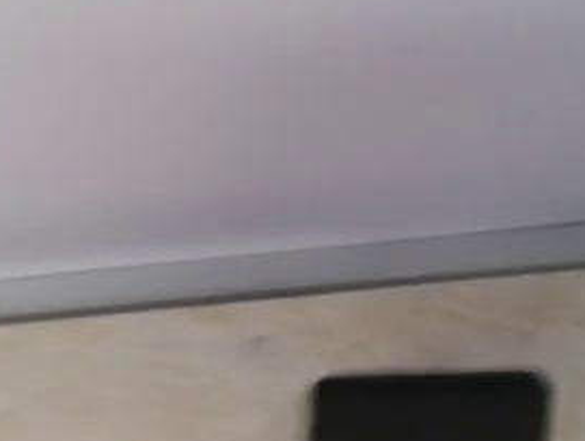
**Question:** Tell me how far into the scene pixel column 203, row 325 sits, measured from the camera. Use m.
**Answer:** In camera coordinates, pixel column 203, row 325 has a depth of 0.458 m.

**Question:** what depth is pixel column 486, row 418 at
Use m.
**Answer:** In camera coordinates, pixel column 486, row 418 has a depth of 0.307 m.

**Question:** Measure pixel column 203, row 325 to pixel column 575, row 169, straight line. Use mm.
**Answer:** In the real scene, pixel column 203, row 325 and pixel column 575, row 169 are separated by 174 mm, point to point.

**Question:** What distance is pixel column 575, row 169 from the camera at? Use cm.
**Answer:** Looking through the camera, pixel column 575, row 169 is about 47.5 cm away.

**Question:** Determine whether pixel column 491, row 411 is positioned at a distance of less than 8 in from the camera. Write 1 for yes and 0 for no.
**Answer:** 0

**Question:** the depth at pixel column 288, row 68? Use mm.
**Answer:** The depth of pixel column 288, row 68 is 409 mm.

